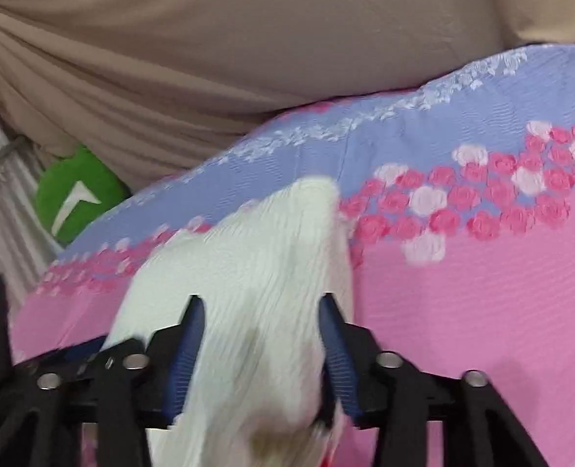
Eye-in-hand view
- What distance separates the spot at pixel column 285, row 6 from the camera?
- It's roughly 35.2 cm from the lens.
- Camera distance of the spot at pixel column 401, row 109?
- I'd say 37.2 cm.
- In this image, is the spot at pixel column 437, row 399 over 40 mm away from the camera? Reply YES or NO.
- YES
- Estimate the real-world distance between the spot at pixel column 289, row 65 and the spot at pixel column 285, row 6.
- It comes to 10.4 cm.
